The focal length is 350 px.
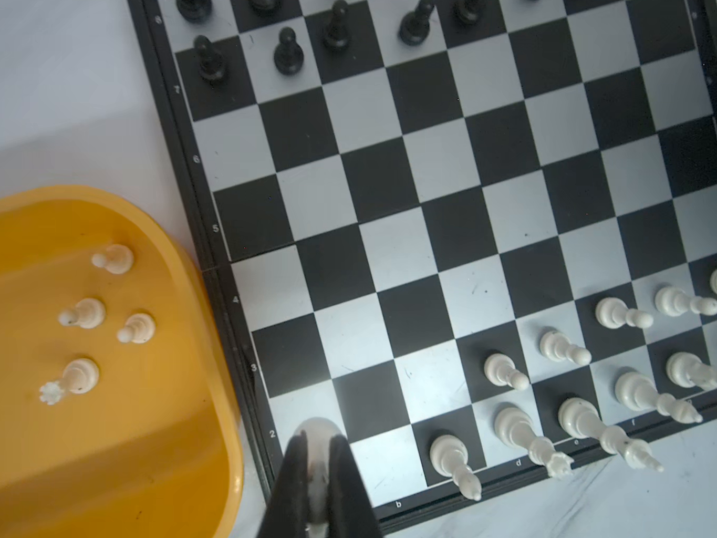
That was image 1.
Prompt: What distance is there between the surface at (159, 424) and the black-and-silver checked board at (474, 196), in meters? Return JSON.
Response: {"estimate_m": 0.217}

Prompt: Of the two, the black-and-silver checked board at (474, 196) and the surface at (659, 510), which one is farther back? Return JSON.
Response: {"estimate": "surface at (659, 510)"}

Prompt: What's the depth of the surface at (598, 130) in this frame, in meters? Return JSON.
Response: {"estimate_m": 0.214}

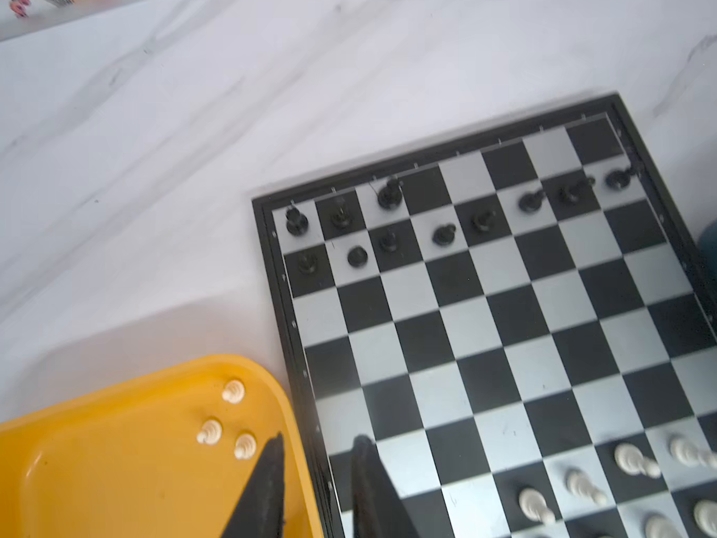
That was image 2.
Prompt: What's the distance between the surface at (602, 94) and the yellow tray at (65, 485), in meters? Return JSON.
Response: {"estimate_m": 0.550}

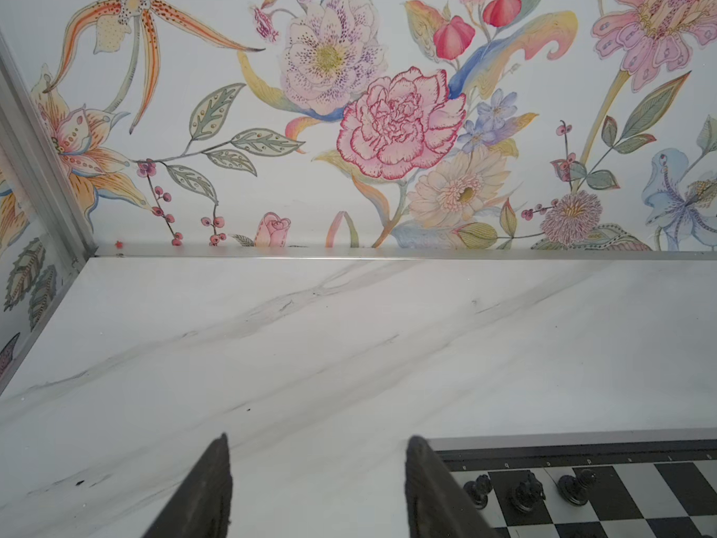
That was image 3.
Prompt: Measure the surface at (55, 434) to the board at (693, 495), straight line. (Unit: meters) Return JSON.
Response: {"estimate_m": 0.529}

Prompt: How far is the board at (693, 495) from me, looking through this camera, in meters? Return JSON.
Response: {"estimate_m": 0.315}

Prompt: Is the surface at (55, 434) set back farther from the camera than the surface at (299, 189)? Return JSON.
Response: {"estimate": false}

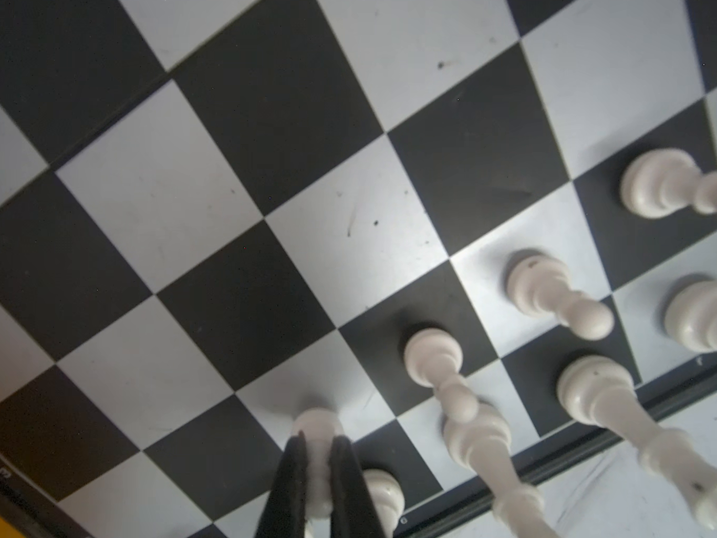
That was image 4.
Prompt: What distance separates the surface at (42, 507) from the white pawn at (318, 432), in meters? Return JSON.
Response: {"estimate_m": 0.095}

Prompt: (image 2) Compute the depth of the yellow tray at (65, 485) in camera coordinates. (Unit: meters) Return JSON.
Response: {"estimate_m": 0.261}

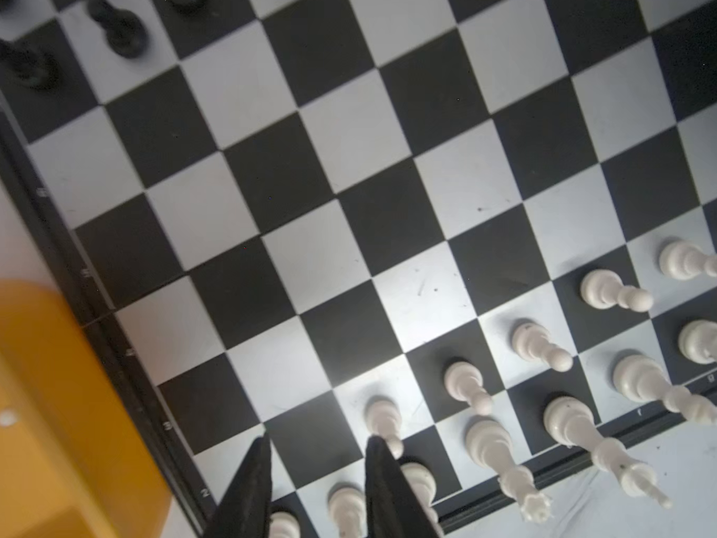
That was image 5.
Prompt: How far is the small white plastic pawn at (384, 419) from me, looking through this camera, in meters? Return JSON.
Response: {"estimate_m": 0.159}

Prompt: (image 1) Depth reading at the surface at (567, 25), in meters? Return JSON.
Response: {"estimate_m": 0.209}

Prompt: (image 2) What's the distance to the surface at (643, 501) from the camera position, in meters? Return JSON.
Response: {"estimate_m": 0.260}

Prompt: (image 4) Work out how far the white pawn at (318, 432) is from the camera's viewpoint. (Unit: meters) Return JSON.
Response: {"estimate_m": 0.101}

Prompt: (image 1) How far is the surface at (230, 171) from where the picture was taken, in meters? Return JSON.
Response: {"estimate_m": 0.181}

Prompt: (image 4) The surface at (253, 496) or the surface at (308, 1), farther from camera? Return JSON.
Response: {"estimate": "surface at (253, 496)"}

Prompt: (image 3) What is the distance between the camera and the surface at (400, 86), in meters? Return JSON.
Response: {"estimate_m": 0.422}

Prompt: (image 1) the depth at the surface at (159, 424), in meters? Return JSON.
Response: {"estimate_m": 0.197}

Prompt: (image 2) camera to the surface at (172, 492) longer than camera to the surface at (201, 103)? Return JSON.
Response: {"estimate": false}

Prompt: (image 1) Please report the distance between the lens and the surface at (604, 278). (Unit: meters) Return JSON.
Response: {"estimate_m": 0.219}

